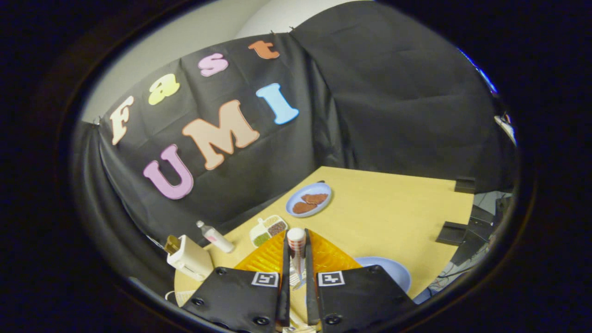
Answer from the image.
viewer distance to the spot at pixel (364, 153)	106 centimetres.
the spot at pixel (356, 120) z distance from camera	93 centimetres.
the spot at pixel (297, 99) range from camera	89 centimetres.
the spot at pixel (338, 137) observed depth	102 centimetres.
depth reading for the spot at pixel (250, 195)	88 centimetres.
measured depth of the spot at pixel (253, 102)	77 centimetres.
